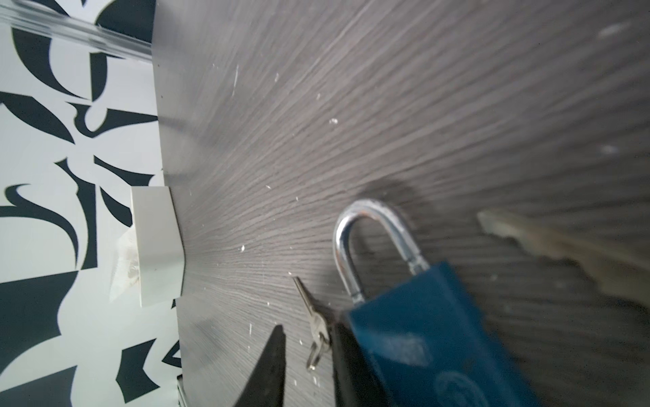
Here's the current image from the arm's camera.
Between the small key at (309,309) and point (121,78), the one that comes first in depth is the small key at (309,309).
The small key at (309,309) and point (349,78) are 97 mm apart.
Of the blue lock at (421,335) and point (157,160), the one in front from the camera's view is the blue lock at (421,335).
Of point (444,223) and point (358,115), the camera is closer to point (444,223).
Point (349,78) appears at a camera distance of 86 mm.
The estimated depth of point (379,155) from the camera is 78 mm.
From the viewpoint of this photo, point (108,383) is 455 mm away.
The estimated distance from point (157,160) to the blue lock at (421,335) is 670 mm.
